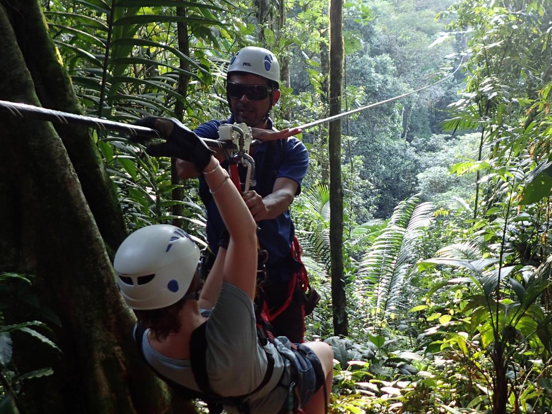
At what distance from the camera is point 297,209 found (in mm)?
8313

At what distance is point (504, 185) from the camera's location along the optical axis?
401 centimetres

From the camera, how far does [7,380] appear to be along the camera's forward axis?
7.52ft

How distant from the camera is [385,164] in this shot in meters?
19.0

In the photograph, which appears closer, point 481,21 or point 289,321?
point 289,321

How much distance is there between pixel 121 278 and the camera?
1.61 meters

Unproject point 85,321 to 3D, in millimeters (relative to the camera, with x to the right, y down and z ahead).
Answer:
(-787, 479, 2540)

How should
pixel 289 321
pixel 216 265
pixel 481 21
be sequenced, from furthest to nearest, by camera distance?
pixel 481 21 → pixel 289 321 → pixel 216 265

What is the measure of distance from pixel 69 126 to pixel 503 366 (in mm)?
2191

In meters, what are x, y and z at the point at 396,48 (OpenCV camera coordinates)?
(4.77, -6.27, 23.14)

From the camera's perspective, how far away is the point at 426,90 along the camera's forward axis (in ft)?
73.9

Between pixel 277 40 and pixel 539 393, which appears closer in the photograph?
pixel 539 393

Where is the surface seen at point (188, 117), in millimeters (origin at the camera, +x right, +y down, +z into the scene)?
(-581, -601, 4100)

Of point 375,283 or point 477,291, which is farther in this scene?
point 375,283

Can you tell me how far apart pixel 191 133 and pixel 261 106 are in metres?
0.99

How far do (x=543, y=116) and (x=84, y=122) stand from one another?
3.51m

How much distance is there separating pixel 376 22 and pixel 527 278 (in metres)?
21.3

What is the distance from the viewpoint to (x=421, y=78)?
23.1 meters

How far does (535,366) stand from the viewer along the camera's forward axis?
2.63m

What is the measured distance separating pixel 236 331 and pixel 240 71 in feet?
3.73

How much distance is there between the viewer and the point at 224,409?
222cm

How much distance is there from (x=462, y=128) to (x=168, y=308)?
17.3 ft

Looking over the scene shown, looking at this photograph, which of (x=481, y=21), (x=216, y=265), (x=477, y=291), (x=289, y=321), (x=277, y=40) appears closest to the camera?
(x=216, y=265)
